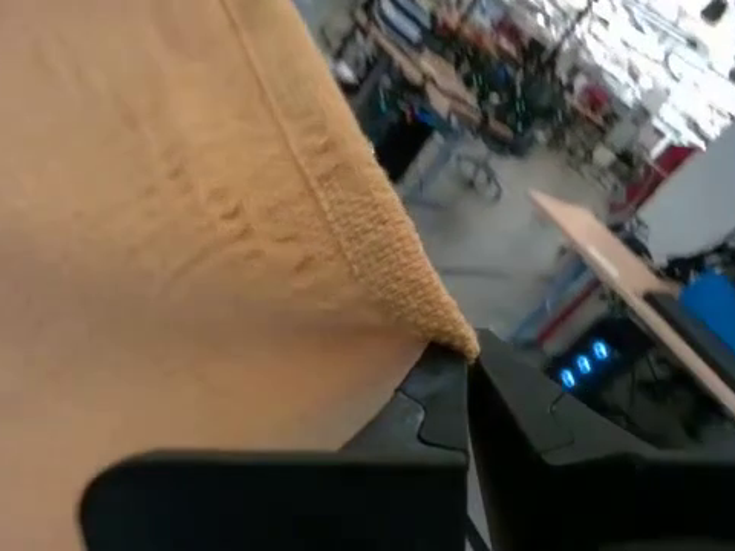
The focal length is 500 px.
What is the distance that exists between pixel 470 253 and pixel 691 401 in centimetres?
178.2

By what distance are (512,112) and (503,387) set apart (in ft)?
11.862

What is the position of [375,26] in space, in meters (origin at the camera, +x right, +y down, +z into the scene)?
(0.061, -1.628, 3.246)

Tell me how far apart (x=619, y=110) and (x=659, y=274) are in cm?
269.4

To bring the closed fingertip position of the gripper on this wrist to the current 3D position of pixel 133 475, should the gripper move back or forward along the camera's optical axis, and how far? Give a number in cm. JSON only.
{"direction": "back", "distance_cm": 7.2}

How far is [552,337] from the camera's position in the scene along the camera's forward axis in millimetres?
3007

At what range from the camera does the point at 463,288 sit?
3.031m

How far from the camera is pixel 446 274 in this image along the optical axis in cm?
304.2

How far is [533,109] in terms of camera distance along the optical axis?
135.73 inches

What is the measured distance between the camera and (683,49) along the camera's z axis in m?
4.197

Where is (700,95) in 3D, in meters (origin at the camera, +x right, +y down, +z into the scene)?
(2.990, -1.618, 4.170)

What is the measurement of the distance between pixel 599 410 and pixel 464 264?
1.235 m

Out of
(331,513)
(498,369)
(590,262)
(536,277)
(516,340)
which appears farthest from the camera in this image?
(536,277)

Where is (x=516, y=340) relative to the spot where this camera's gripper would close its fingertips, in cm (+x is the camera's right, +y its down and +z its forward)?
(84.2, 35.6, 268.7)

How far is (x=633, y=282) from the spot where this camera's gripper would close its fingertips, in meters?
2.261

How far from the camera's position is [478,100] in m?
3.281

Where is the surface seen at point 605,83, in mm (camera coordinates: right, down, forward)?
(2288, -1847, 4556)

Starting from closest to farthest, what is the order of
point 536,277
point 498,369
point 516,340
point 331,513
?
1. point 331,513
2. point 498,369
3. point 516,340
4. point 536,277

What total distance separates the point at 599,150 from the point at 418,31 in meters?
2.454

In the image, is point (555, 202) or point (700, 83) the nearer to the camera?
point (555, 202)

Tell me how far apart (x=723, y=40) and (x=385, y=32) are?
3.100 meters

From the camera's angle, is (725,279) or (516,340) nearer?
(725,279)

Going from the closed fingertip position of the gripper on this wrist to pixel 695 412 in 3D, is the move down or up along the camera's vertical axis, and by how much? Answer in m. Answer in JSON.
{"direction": "down", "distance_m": 0.896}

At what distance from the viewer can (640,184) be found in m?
4.504

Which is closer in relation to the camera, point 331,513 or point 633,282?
point 331,513

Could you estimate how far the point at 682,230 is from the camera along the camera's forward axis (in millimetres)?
4164

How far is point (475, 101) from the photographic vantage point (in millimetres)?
3273
